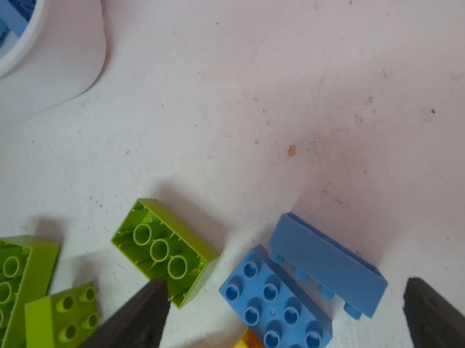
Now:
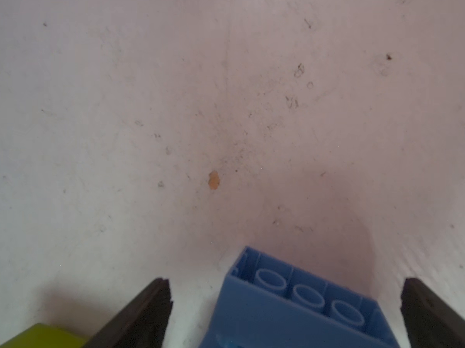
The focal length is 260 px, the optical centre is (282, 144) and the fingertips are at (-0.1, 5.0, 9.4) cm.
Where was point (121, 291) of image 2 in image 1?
[210, 200]
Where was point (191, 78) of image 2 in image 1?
[297, 82]
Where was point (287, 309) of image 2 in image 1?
[323, 238]
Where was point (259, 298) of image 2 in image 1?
[303, 232]
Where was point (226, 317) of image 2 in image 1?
[278, 239]
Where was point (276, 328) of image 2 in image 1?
[312, 249]
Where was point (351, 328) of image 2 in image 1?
[360, 264]
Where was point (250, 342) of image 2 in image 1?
[292, 258]
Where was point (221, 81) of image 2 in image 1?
[316, 90]
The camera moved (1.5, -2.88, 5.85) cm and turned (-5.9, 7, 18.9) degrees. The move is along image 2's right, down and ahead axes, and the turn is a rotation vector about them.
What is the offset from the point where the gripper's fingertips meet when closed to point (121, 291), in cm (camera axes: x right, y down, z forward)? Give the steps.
In image 1: (210, 200)
Lens distortion: small
Without the rotation = (210, 200) rotated by (5.9, -7, -18.9) degrees = (195, 200)
Disparity in y = 200 - 291 = -91 px
Pixels from centre = 200 - 144 = 56 px
Depth = (focal length * move down - pixels from centre * move ahead) / disparity = (260 * (-2.88) - 56 * 5.85) / (-91) = (-748.8 - 327.6) / (-91) = -1076.4 / (-91) = 11.8 cm
Right of the camera ≈ -7.3 cm
Down from the camera ≈ 6.2 cm
Offset = (right, down, depth) - fingertips = (-7.3, 6.2, 11.8) - (-0.1, 5.0, 9.4) = (-7.2, 1.2, 2.4) cm
If I closed now, would that point be between the fingertips? no
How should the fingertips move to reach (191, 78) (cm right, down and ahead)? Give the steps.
In image 1: (297, 82)
Lens distortion: small
Without the rotation = (297, 82) rotated by (5.9, -7, -18.9) degrees = (240, 57)
Disparity in x = 240 - 191 = 49 px
Pixels from centre = 240 - 282 = -42 px
Depth = (focal length * move right - pixels from centre * move ahead) / disparity = (260 * 1.5 - (-42) * 5.85) / 49 = (390 - (-245.7)) / 49 = 635.7 / 49 = 13.0 cm
Right of the camera ≈ -4.6 cm
Down from the camera ≈ -3.1 cm
Offset = (right, down, depth) - fingertips = (-4.6, -3.1, 13.0) - (-0.1, 5.0, 9.4) = (-4.5, -8.1, 3.6) cm
If I closed now, would that point be between the fingertips? no
